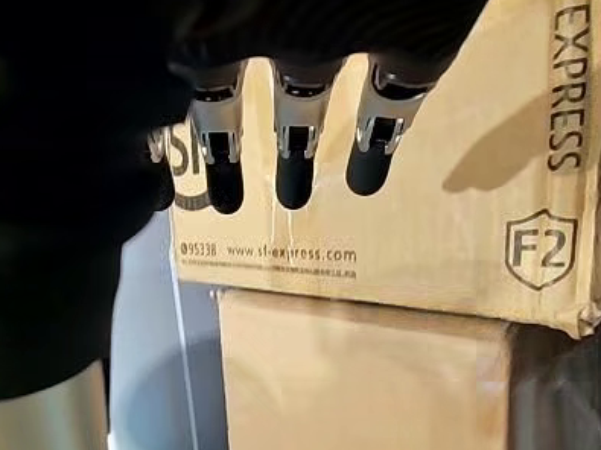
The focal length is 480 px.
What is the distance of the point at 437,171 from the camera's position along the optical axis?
8.77 inches

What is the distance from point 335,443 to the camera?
28.6 cm

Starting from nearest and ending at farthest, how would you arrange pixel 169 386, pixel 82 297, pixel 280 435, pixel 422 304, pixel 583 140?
pixel 82 297 < pixel 583 140 < pixel 422 304 < pixel 280 435 < pixel 169 386

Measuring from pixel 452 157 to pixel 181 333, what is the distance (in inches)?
11.31

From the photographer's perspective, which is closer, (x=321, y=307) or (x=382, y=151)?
(x=382, y=151)

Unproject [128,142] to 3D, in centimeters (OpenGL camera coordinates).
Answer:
(-2.1, 1.0, -5.8)

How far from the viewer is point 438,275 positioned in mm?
228

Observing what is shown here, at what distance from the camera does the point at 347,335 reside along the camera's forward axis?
0.272 m

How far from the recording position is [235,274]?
1.000 ft

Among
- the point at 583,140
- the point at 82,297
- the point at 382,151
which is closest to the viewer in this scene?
the point at 82,297

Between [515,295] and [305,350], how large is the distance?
0.130 metres

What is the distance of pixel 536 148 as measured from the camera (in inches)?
7.81

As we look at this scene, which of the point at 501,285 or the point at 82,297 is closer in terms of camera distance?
the point at 82,297

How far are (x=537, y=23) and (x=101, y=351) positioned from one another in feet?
0.650

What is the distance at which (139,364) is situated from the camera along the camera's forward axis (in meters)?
0.386

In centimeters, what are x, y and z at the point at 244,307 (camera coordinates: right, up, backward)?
(-3.9, -5.7, -32.0)

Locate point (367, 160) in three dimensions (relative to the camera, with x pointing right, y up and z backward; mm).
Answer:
(20, 20, -155)

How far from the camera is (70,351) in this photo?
0.207 ft

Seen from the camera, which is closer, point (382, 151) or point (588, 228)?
point (382, 151)

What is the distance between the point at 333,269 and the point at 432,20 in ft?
0.634

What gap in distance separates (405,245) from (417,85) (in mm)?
127

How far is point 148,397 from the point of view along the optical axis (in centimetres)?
38.8
